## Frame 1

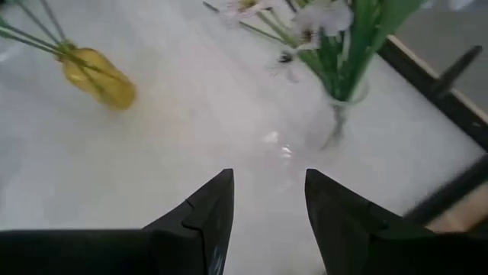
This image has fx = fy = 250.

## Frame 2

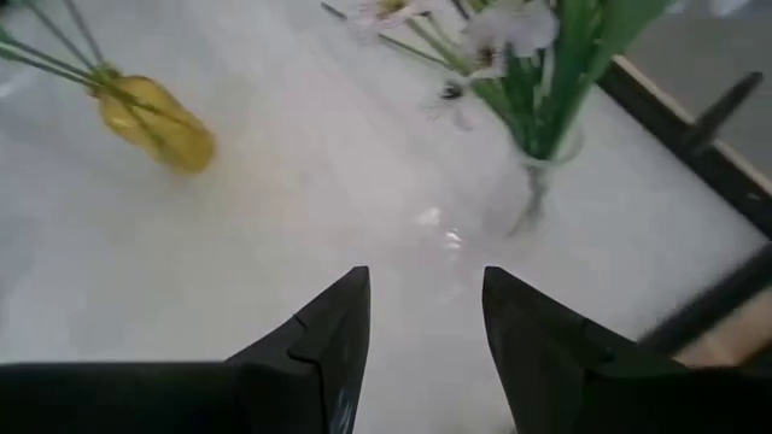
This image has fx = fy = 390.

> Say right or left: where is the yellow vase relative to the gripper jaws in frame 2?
Left.
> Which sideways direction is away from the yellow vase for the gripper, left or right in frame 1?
Right.
